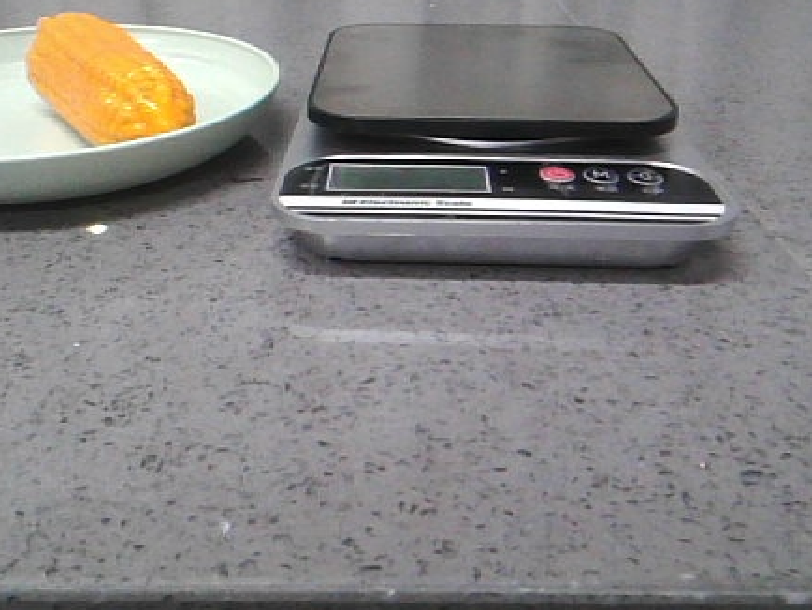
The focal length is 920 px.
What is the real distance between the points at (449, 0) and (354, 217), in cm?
59.5
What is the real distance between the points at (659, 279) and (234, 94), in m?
0.236
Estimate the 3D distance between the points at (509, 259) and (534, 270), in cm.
0.9
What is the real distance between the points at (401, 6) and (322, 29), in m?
0.115
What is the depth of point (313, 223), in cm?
28.3
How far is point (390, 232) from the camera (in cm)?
27.8
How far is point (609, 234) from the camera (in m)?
0.274
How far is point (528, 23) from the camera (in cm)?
77.3
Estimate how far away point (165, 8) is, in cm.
80.9
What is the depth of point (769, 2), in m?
0.836
